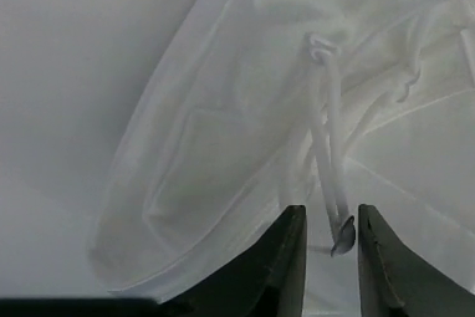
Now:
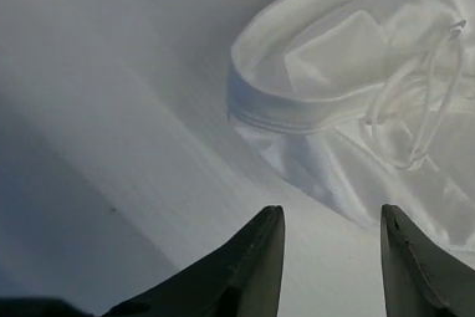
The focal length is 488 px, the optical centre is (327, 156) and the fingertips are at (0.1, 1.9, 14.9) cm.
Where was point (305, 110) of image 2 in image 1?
[187, 268]
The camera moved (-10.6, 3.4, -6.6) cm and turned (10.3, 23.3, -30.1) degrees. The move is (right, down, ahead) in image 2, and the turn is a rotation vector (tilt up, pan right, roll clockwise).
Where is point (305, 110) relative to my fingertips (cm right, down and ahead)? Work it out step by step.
In image 1: (187, 268)
Lens distortion: small
Without the rotation = (187, 268) rotated by (-10.3, -23.3, 30.1) degrees = (-162, 227)
Shift in x = -162 − 305 = -467 px
Pixels from centre = -162 − 327 = -489 px
Depth = (focal length × move right − pixels from centre × move ahead) / shift = (488 × (-10.6) − (-489) × (-6.6)) / (-467) = (-5172.8 − 3227.4) / (-467) = -8400.2 / (-467) = 18.0 cm
Right of the camera = (x − centre x) × depth / focal length = (305 − 327) × 18.0 / 488 = -0.8 cm
Down from the camera = (y − centre y) × depth / focal length = (110 − 156) × 18.0 / 488 = -1.7 cm
From the fingertips = (right, down, depth) − fingertips = (-0.8, -1.7, 18.0) − (0.1, 1.9, 14.9) = (-0.9, -3.6, 3.1) cm
Would closing now pinch that exact spot? no
